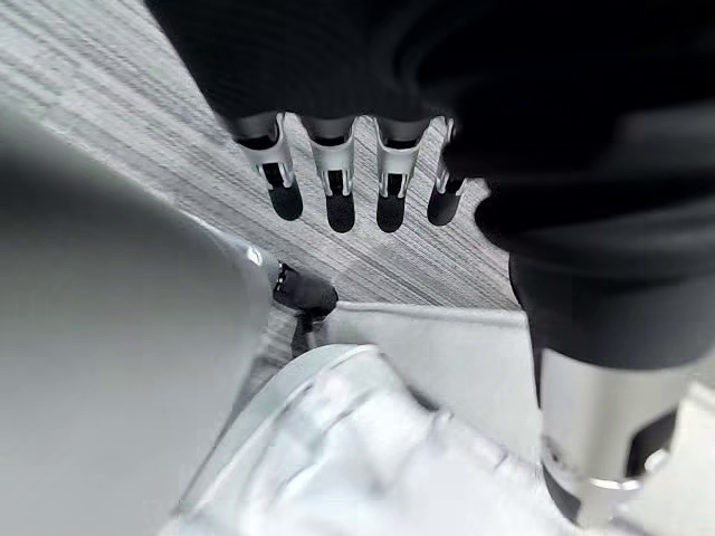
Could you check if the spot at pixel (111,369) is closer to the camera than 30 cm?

Yes.

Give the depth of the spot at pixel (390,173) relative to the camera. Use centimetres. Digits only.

16.3

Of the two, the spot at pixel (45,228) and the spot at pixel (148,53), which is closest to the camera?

spot at pixel (45,228)

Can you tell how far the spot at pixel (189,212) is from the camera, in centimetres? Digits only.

51.9

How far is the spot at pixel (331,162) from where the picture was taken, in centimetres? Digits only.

15.7

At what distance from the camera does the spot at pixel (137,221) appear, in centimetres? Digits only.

13.7

